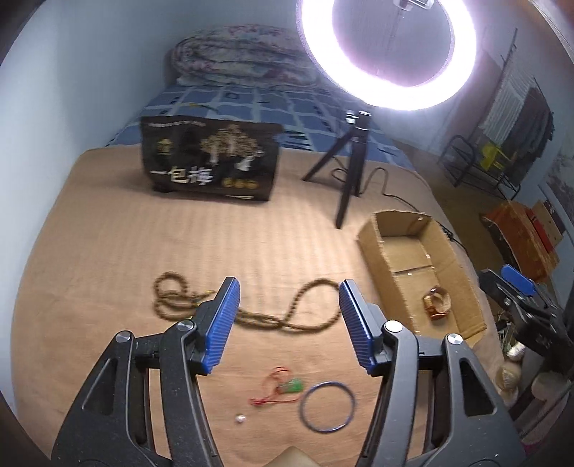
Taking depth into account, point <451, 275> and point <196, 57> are 115.6 centimetres apart.
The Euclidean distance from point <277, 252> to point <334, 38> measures 31.5 centimetres.
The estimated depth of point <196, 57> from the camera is 70.1 centimetres.
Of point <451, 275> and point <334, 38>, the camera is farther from point <451, 275>.
